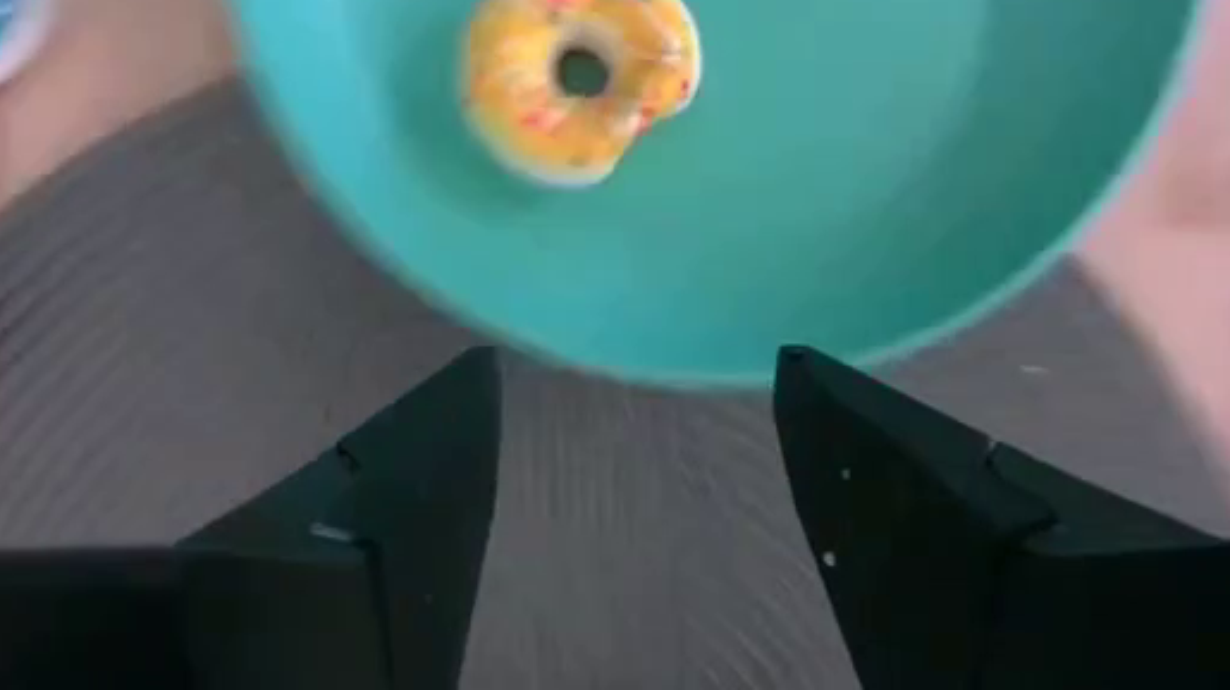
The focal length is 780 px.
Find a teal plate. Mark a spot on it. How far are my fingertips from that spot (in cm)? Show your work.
Where the fingertips would meet: pixel (655, 388), depth ≈ 10.9 cm
Teal plate: pixel (968, 118), depth ≈ 17.3 cm
Ahead = object depth - fingertip depth = 17.3 - 10.9 = 6.4 cm
Right of the fingertips ≈ 7.7 cm
Down from the fingertips ≈ -4.9 cm
Distance = sqrt(ahead^2 + right^2 + down^2) = sqrt(6.4^2 + 7.7^2 + (-4.9)^2) = 11.1 cm
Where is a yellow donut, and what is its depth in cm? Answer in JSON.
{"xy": [579, 65], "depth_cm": 15.6}
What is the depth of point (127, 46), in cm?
17.5
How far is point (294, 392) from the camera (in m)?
0.176
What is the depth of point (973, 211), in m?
0.166
